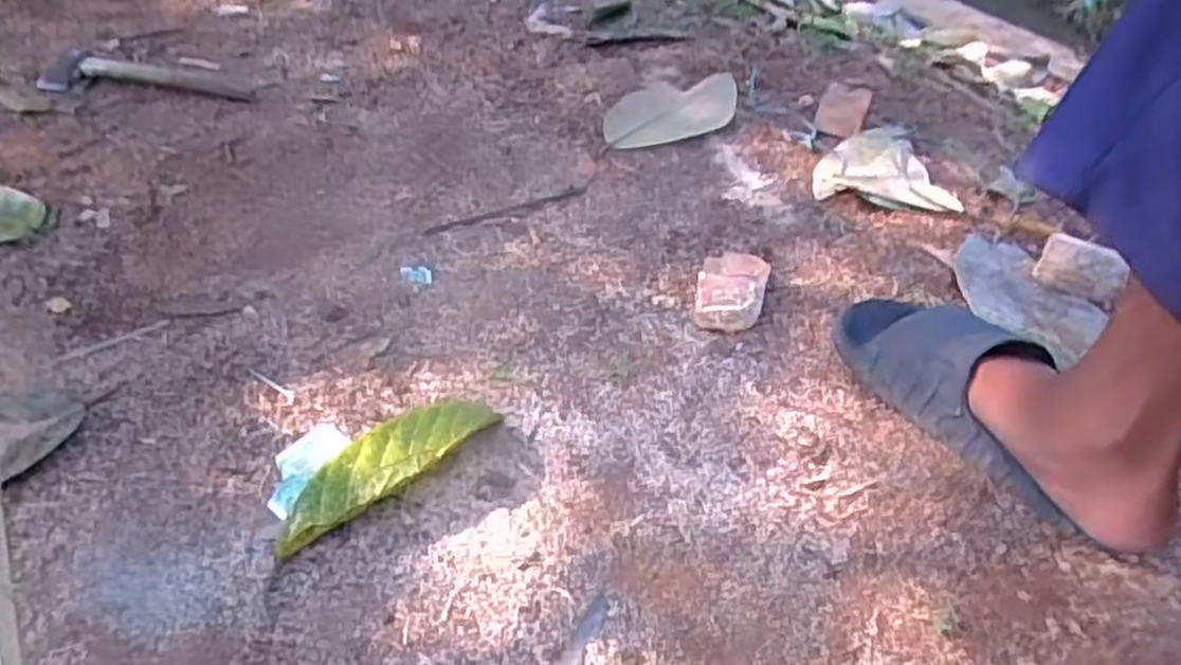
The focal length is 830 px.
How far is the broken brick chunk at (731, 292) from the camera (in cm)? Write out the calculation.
Endpoints: (731, 252), (731, 332)
Actual size ≈ 7.6 cm
Size in pixels = 332 - 252 = 80 px
Distance = focal length · actual size / size in pixels = 830 · 7.6 / 80 = 78.8 cm
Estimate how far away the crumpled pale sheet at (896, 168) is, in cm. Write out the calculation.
Endpoints: (812, 193), (963, 204)
Actual size ≈ 18.5 cm
Size in pixels = √((963 - 812)² + (204 - 193)²) = 151 px
Distance = focal length · actual size / size in pixels = 830 · 18.5 / 151 = 101.7 cm
